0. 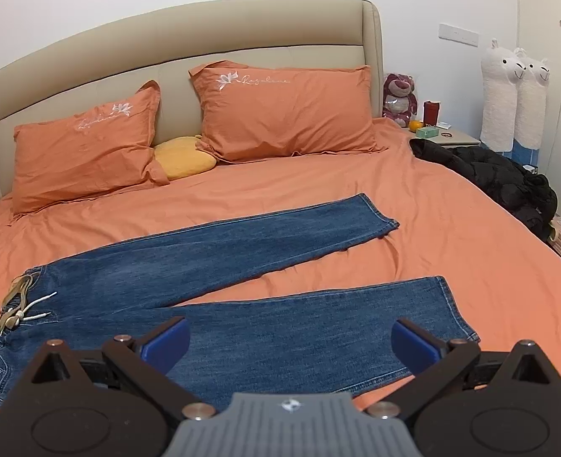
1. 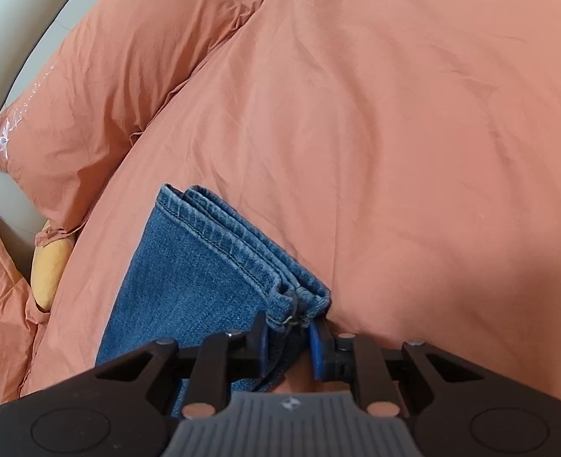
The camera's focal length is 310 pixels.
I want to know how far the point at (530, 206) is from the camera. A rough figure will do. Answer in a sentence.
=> Seen from the camera, the point at (530, 206) lies at a depth of 11 cm.
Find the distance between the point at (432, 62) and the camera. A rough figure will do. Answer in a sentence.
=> The scene depth at the point at (432, 62) is 18 cm.
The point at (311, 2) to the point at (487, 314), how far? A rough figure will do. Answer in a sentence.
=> The Euclidean distance from the point at (311, 2) to the point at (487, 314) measures 41 cm.
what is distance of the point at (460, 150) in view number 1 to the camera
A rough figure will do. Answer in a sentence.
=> Along the camera's viewing axis, the point at (460, 150) in view number 1 is 14 cm out.
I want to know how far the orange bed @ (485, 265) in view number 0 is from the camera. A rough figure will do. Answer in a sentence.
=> Looking through the camera, the orange bed @ (485, 265) in view number 0 is about 62 cm away.
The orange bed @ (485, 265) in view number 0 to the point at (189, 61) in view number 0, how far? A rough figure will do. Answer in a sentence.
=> The vector from the orange bed @ (485, 265) in view number 0 to the point at (189, 61) in view number 0 has a length of 127 cm.
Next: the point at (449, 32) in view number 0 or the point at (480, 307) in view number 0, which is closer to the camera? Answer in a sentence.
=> Measured from the camera, the closer of the point at (449, 32) in view number 0 and the point at (480, 307) in view number 0 is the point at (480, 307) in view number 0.
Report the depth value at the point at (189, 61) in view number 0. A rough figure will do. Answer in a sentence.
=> The range from the camera to the point at (189, 61) in view number 0 is 112 cm.
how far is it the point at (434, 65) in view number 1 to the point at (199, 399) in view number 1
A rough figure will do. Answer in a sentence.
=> The distance separating the point at (434, 65) in view number 1 and the point at (199, 399) in view number 1 is roughly 22 cm.
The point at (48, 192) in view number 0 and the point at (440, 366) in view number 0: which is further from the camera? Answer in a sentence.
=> In terms of distance to the camera, between the point at (48, 192) in view number 0 and the point at (440, 366) in view number 0 the larger belongs to the point at (48, 192) in view number 0.
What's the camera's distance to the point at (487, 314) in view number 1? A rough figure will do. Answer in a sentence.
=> The distance from the camera to the point at (487, 314) in view number 1 is 11 cm.
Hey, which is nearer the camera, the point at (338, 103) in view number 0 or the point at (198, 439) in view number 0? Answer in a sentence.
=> For the point at (338, 103) in view number 0 versus the point at (198, 439) in view number 0, closer to the camera is the point at (198, 439) in view number 0.
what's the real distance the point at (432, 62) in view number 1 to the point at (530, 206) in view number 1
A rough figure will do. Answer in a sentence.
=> Between the point at (432, 62) in view number 1 and the point at (530, 206) in view number 1, the distance is 13 cm.
